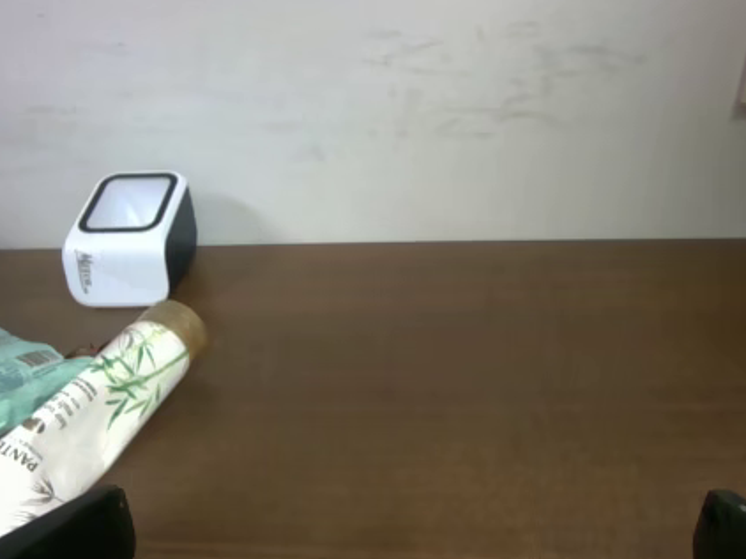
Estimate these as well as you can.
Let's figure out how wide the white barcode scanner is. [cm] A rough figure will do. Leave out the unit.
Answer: 11
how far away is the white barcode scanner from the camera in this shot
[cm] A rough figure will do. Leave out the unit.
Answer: 49
